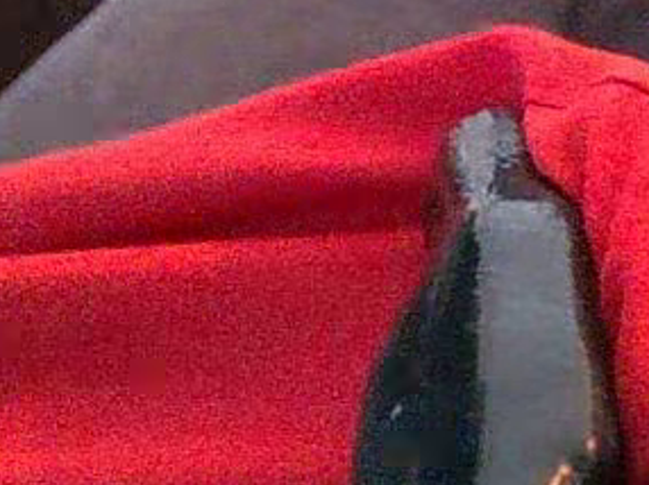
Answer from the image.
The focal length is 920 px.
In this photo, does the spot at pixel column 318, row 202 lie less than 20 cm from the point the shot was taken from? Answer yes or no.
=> Yes
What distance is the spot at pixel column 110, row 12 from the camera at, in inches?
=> 22.4 in
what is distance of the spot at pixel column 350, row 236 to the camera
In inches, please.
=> 4.4 in
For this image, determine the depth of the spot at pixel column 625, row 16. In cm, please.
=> 63.3 cm
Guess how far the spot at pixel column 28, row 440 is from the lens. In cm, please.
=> 11.0 cm
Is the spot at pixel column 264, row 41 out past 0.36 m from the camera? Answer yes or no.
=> Yes
